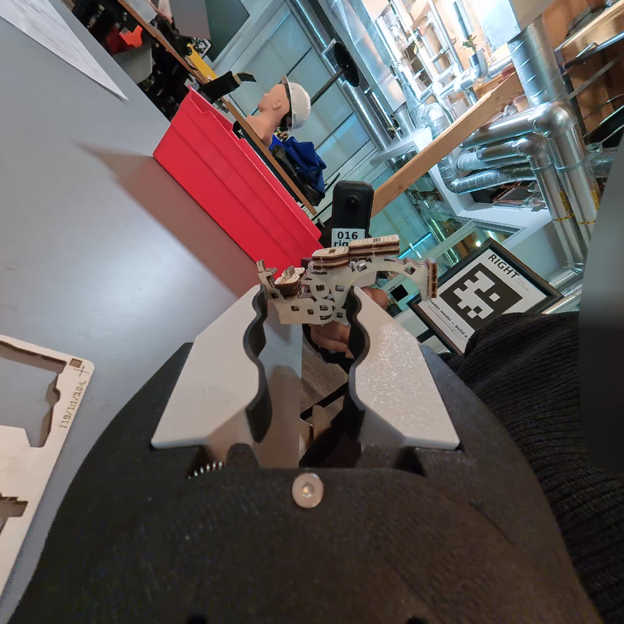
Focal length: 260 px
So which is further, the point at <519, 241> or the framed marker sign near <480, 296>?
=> point at <519, 241>
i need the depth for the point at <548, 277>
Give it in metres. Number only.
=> 2.813
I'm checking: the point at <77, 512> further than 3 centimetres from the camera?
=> yes
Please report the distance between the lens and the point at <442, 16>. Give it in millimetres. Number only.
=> 3018
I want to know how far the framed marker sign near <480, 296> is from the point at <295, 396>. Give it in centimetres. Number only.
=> 72.9
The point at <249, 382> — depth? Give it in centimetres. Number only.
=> 7.7
